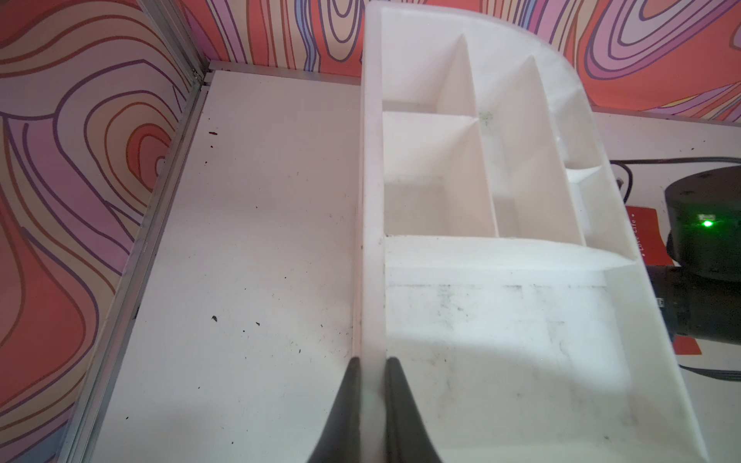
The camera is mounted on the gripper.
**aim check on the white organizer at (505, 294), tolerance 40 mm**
No

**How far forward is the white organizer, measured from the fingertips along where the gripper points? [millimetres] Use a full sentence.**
To be level with the white organizer, the gripper must still advance 62 mm.

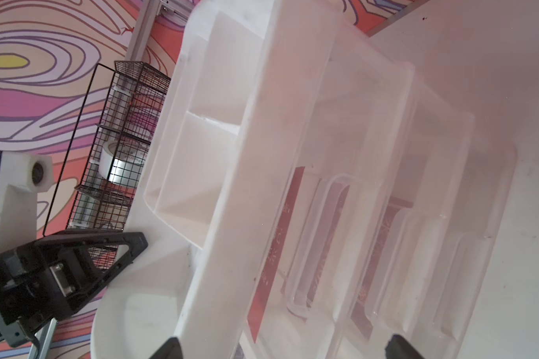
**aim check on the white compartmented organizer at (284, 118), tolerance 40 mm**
No

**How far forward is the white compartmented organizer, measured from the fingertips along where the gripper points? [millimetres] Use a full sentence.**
To be level with the white compartmented organizer, the gripper must still advance 49 mm.

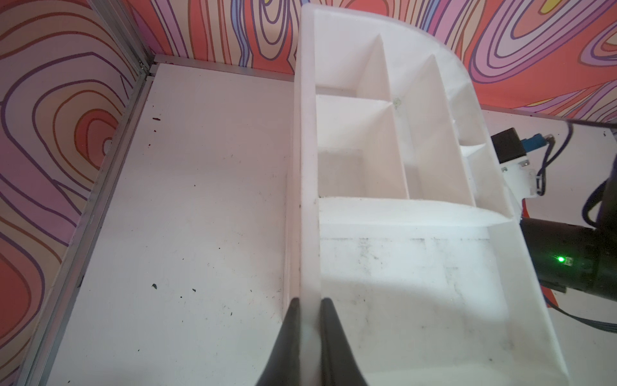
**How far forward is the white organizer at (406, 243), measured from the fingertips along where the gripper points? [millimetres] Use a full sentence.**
To be level with the white organizer, the gripper must still advance 69 mm.

